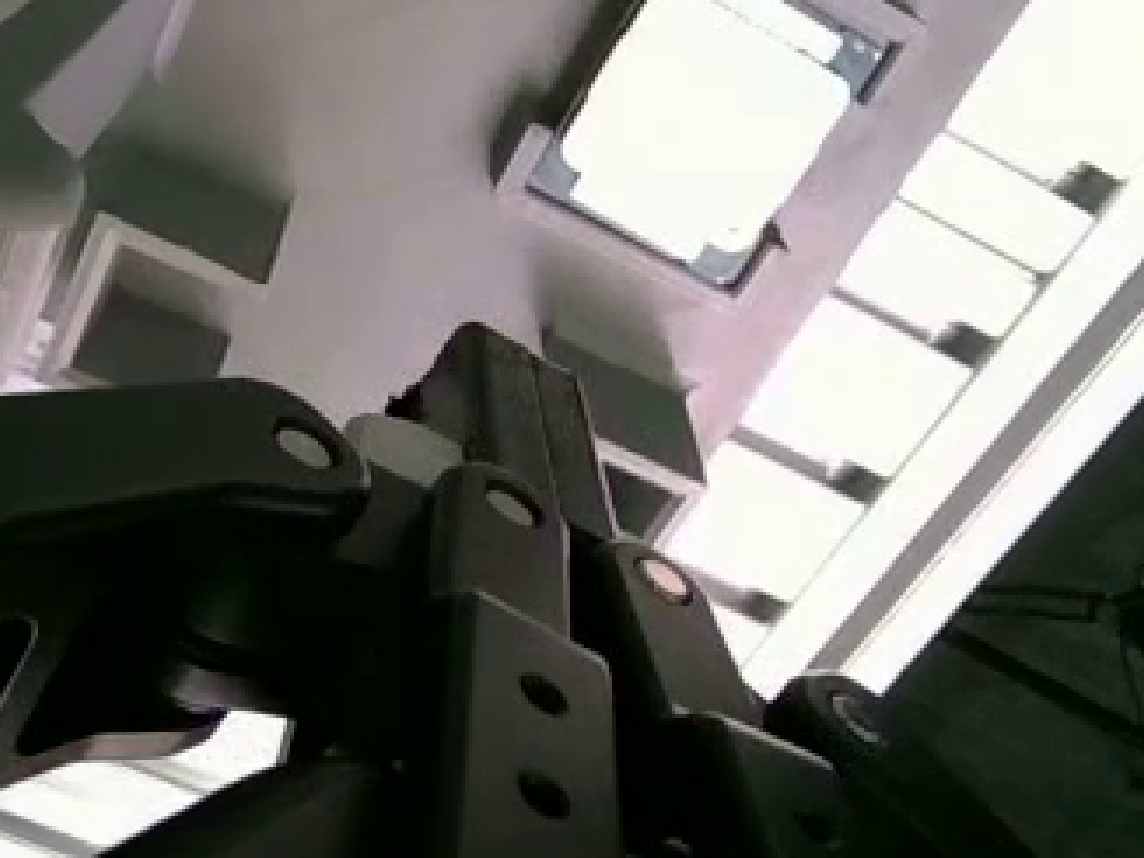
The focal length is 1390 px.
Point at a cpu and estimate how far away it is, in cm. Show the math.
Location: (704, 127)
Edge pixels: (608, 59), (802, 170)
Size in pixels = sqrt((802 - 608)^2 + (170 - 59)^2) = 224 px
Real size: about 4.3 cm
Distance = focal length * real size / size in pixels = 1390 * 4.3 / 224 = 26.7 cm
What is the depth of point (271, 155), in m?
0.278
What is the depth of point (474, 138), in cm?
27.5
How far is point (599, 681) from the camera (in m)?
0.102
